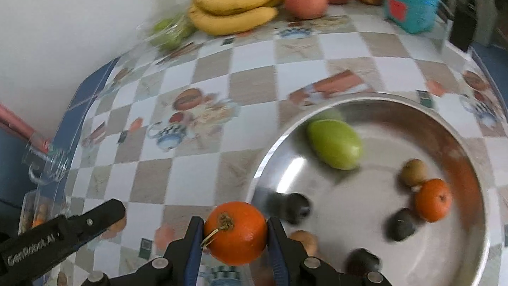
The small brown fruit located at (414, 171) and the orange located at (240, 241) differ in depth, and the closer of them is the orange.
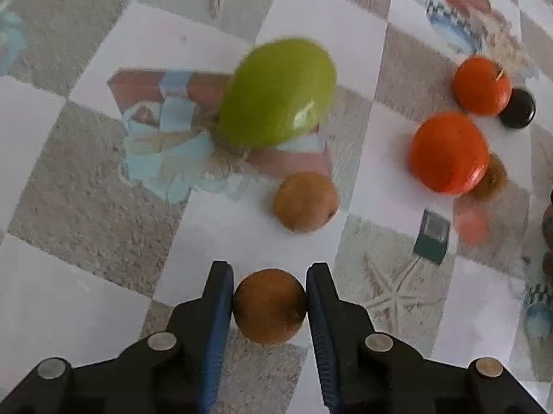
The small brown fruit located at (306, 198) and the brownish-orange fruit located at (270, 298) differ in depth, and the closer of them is the brownish-orange fruit.
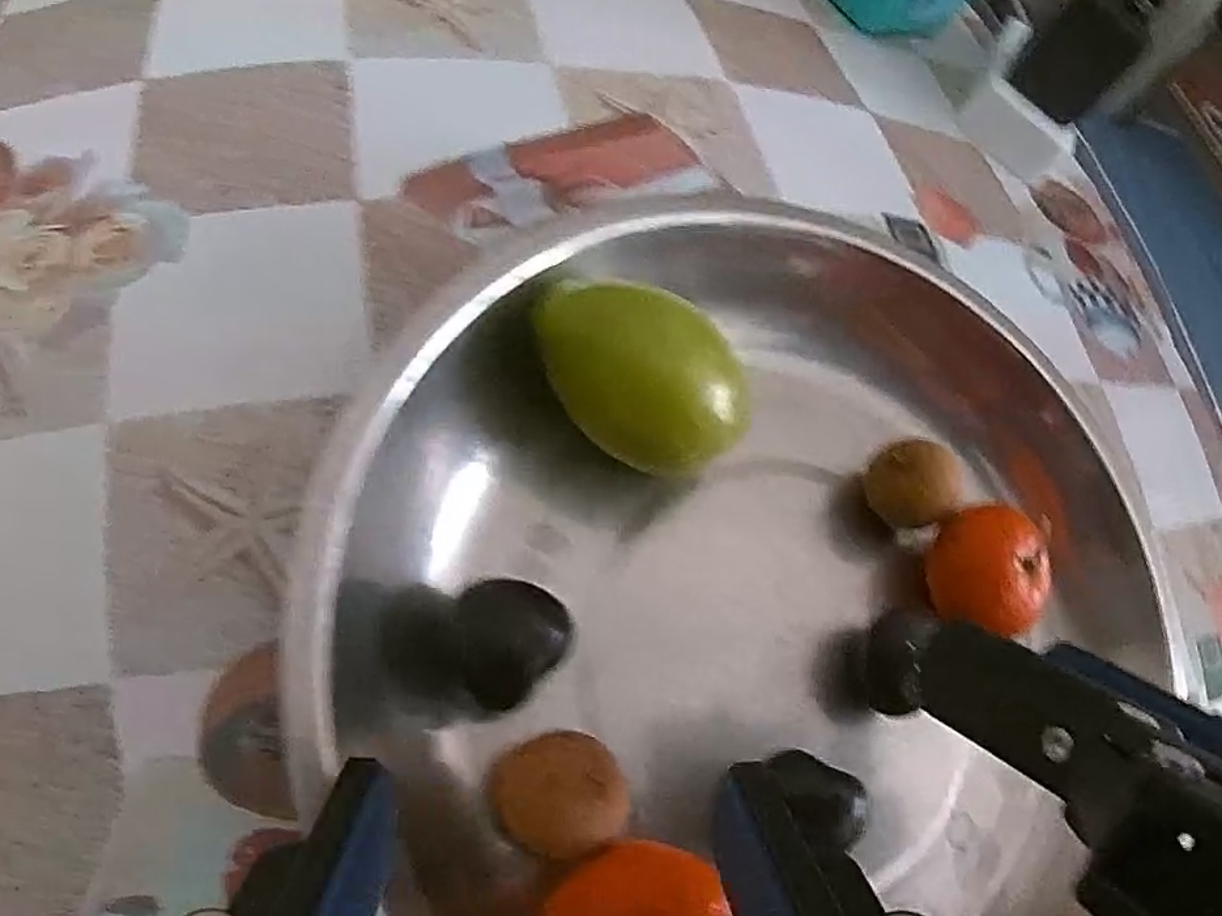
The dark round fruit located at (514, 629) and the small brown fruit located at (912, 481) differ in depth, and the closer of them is the dark round fruit.
